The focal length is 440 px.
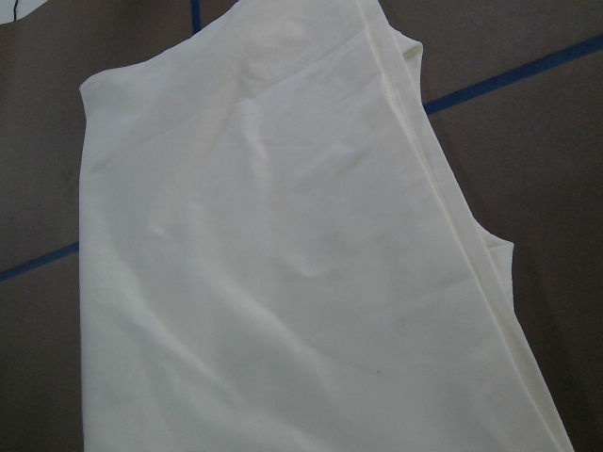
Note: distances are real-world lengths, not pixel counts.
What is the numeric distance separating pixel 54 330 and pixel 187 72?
27.2cm

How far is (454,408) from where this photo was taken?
0.238 meters

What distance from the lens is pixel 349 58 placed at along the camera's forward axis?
35.0 cm

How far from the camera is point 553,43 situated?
11.09 inches

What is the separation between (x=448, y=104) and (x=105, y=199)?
316 millimetres

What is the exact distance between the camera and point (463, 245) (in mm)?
262

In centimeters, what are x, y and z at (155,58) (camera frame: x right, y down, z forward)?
(-15.5, -17.5, 45.9)

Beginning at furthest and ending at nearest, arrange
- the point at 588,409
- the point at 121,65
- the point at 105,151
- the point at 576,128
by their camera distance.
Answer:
the point at 121,65, the point at 105,151, the point at 576,128, the point at 588,409

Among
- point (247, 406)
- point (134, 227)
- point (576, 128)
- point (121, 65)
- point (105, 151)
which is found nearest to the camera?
point (576, 128)

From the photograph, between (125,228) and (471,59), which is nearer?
(471,59)

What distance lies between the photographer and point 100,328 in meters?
0.358

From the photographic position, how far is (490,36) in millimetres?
303

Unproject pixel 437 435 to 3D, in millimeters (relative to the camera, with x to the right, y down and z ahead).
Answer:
(74, 115, 237)

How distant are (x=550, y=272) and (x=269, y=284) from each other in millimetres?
176

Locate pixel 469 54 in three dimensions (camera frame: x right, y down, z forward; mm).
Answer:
(117, -120, 305)

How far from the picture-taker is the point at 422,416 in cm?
24.3

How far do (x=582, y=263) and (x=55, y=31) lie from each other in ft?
2.131

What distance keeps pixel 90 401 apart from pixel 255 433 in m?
0.148

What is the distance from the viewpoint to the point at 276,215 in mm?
328

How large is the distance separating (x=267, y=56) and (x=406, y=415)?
1.019ft

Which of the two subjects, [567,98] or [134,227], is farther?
[134,227]

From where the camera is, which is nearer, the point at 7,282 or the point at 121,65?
the point at 7,282

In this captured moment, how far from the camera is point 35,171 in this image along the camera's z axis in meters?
0.489
